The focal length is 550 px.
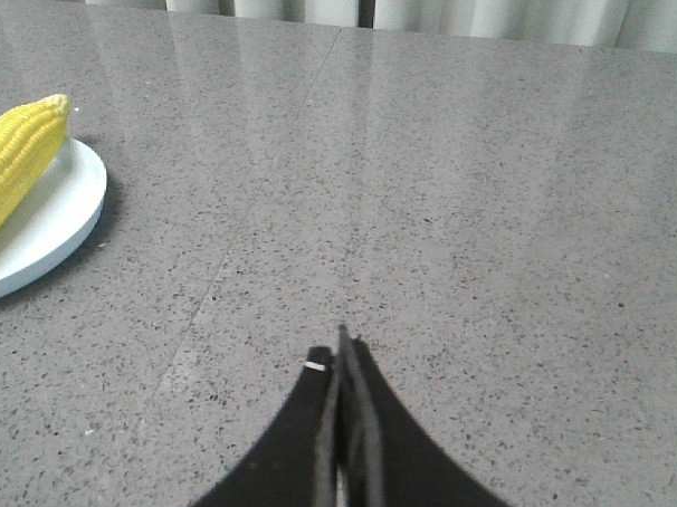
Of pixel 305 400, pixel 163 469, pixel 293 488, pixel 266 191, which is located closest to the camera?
pixel 293 488

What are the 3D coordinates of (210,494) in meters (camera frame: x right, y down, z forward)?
(-0.015, 0.029, 0.067)

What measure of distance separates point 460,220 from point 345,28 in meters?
0.375

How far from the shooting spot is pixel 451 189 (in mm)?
406

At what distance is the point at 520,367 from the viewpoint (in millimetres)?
288

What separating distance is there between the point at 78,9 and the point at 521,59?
0.533 metres

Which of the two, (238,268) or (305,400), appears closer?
(305,400)

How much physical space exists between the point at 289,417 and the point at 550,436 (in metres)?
0.212

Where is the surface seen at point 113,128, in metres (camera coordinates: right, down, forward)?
(-0.190, -0.105, 0.460)

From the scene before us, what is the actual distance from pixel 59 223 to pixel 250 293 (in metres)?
0.142

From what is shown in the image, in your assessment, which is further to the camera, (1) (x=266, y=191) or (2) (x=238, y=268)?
(1) (x=266, y=191)

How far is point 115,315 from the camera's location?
30.7 centimetres

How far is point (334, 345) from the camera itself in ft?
0.968

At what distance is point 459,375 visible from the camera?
0.929 feet

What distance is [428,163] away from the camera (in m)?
0.432

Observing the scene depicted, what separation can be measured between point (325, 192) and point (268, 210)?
0.045 m

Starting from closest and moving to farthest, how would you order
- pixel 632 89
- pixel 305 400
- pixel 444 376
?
1. pixel 305 400
2. pixel 444 376
3. pixel 632 89

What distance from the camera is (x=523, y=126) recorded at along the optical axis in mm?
481

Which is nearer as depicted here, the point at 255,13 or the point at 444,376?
the point at 444,376

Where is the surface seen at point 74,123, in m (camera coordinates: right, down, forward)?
(-0.225, -0.111, 0.465)

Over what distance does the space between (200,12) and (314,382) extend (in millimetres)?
700

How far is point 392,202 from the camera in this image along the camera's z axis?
0.392 meters

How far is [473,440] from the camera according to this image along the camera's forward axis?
0.257m
